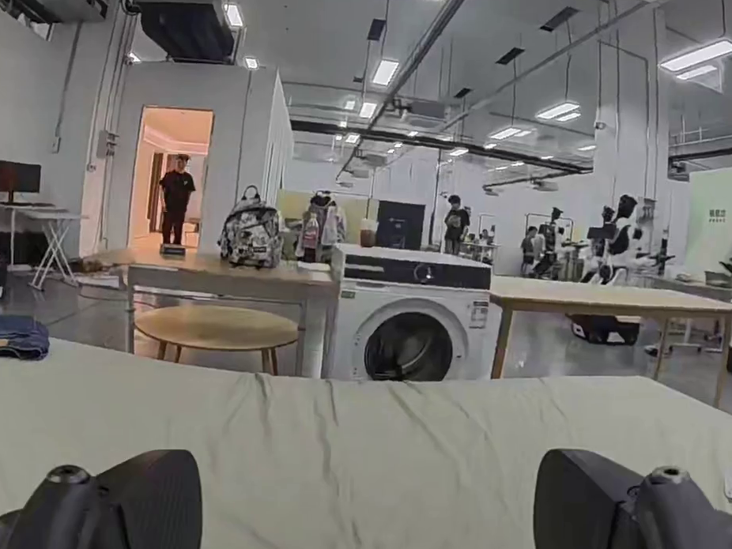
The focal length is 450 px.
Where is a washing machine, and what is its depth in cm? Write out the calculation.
Position in the image: (411, 313)
Edge pixels: (336, 311), (488, 319)
Size in the image = √((488 - 336)² + (319 - 311)²) = 152 px
Real size ≈ 59.2 cm
Depth = focal length × real size / size in the image = 450 × 59.2 / 152 = 175.3 cm
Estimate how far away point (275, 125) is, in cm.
703.5
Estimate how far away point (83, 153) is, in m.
5.25
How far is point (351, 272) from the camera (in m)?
1.63
